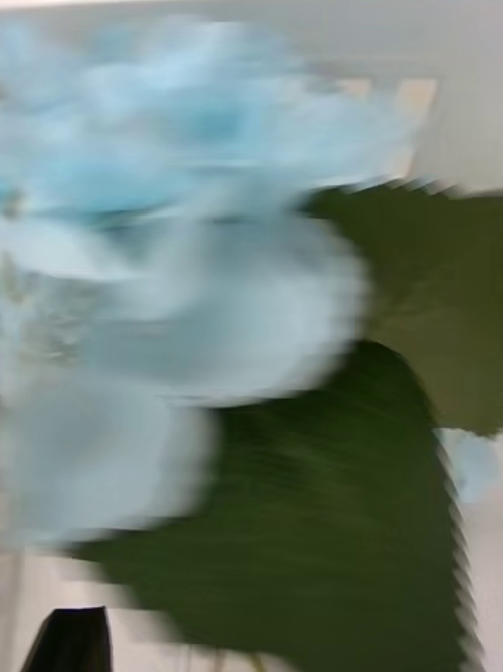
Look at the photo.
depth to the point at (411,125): 23.6 cm
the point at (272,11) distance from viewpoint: 19.3 cm
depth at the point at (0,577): 24.2 cm
